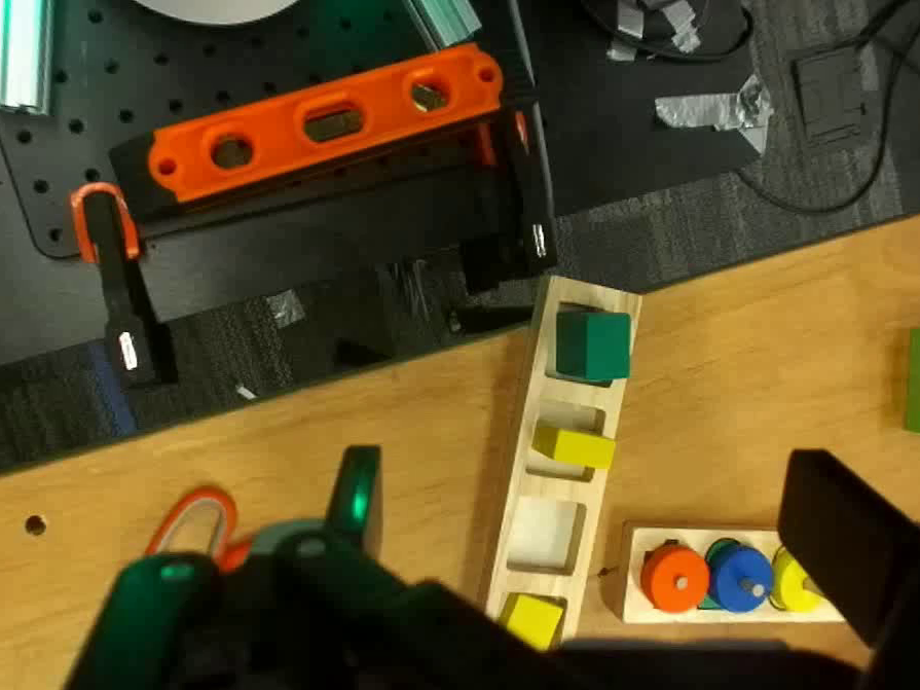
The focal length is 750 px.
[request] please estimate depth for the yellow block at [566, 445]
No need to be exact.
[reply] Approximately 15 inches
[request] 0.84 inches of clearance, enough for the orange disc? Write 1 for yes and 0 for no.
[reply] 0
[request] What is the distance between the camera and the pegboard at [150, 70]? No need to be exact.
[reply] Approximately 17 inches
